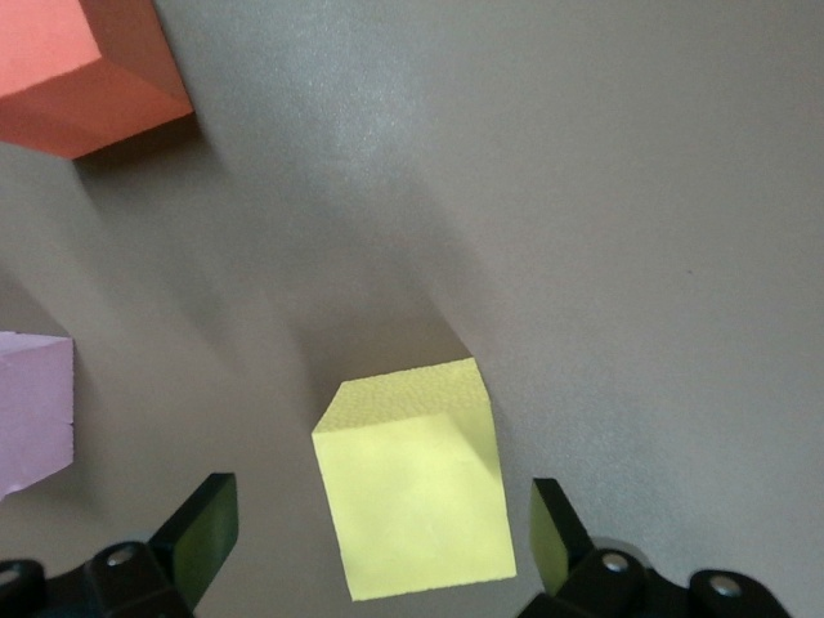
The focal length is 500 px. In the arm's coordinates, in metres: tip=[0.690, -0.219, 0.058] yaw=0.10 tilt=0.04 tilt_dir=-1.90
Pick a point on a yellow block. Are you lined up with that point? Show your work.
Yellow block: at (404, 438)
Spot straight below the gripper: (384, 501)
Offset right in the picture ≈ 0.006 m
Offset up in the picture ≈ 0.021 m
Picture right, in the arm's axes = (cos(yaw), sin(yaw)) = (cos(0.10), sin(0.10)) = (0.995, 0.100)
Picture up, in the arm's axes = (-sin(yaw), cos(yaw)) = (-0.100, 0.995)
Move = offset right · picture right + offset up · picture up = 0.006 · (0.995, 0.100) + 0.021 · (-0.100, 0.995) = (0.004, 0.021) m
Goal = tip + move = (0.690, -0.219) + (0.004, 0.021) = (0.694, -0.198) m
Length of the move = √(0.004² + 0.021²) = 0.021 m
Lined up (within 0.02 m)? 0.021 ≥ 0.02, so no
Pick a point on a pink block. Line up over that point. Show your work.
Pink block: at (35, 361)
Spot straight below the gripper: (384, 501)
Offset right in the picture ≈ -0.149 m
Offset up in the picture ≈ 0.039 m
Picture right, in the arm's axes = (cos(yaw), sin(yaw)) = (cos(0.10), sin(0.10)) = (0.995, 0.100)
Picture up, in the arm's axes = (-sin(yaw), cos(yaw)) = (-0.100, 0.995)
Move = offset right · picture right + offset up · picture up = -0.149 · (0.995, 0.100) + 0.039 · (-0.100, 0.995) = (-0.152, 0.024) m
Goal = tip + move = (0.690, -0.219) + (-0.152, 0.024) = (0.538, -0.195) m
Length of the move = √((-0.152)² + 0.024²) = 0.154 m
Lined up before the move (within 0.02 m)? 0.154 ≥ 0.02, so no
